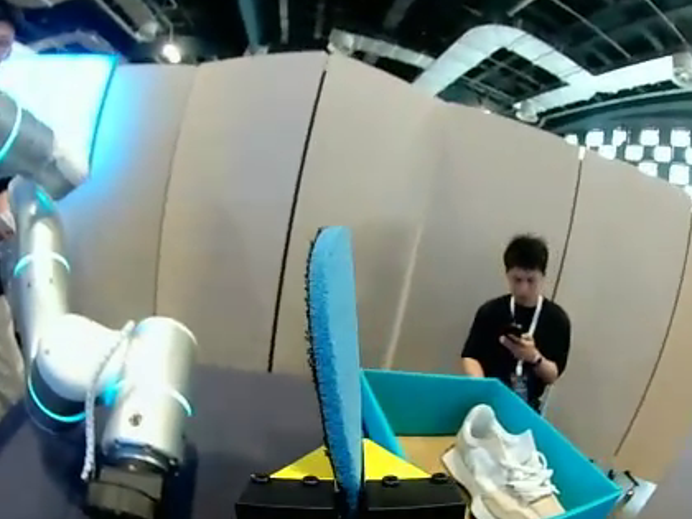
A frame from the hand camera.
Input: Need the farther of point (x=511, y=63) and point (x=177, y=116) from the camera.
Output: point (x=511, y=63)
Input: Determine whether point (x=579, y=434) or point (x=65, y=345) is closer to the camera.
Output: point (x=65, y=345)
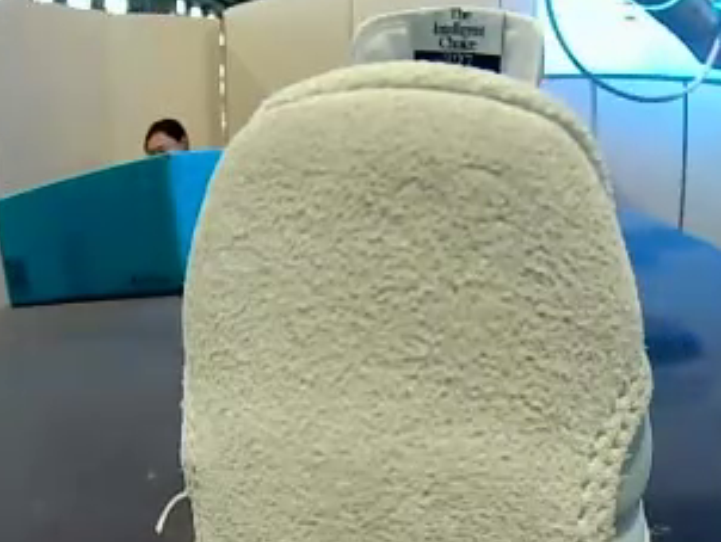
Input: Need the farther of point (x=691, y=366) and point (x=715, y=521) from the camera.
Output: point (x=691, y=366)
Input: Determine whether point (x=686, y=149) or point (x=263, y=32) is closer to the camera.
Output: point (x=686, y=149)
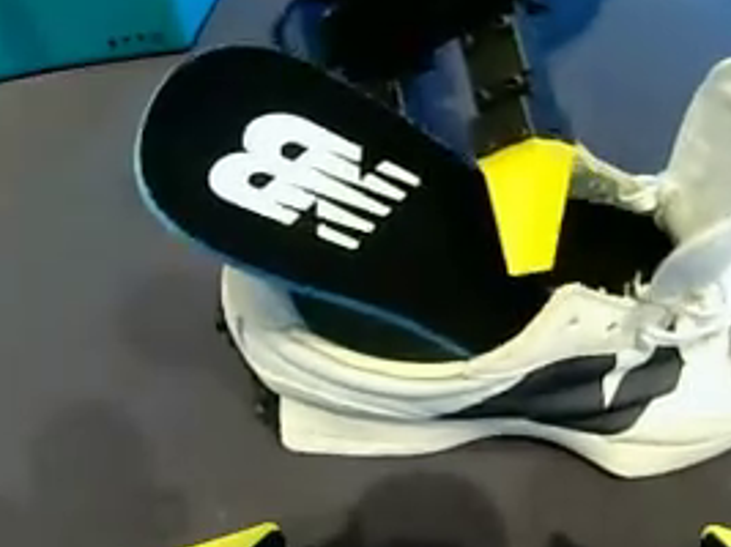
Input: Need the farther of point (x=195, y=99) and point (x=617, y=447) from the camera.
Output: point (x=617, y=447)
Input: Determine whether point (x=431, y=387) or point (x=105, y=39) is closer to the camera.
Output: point (x=431, y=387)
